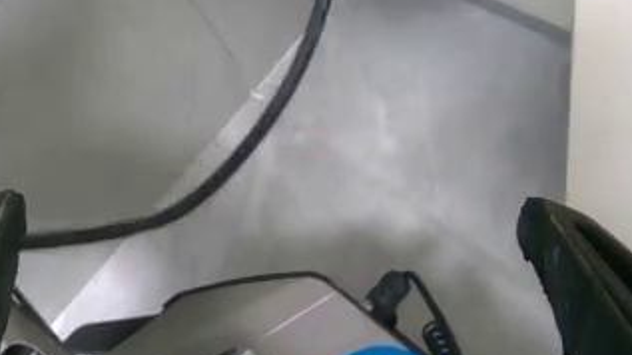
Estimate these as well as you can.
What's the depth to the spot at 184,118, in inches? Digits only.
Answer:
35.5
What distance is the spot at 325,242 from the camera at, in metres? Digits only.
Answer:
0.848
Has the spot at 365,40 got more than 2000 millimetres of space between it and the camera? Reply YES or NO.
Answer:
NO.
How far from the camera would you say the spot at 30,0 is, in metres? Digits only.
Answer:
0.668
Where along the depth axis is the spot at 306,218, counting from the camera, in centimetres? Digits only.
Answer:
87.2
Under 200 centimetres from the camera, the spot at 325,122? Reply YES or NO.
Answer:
YES.
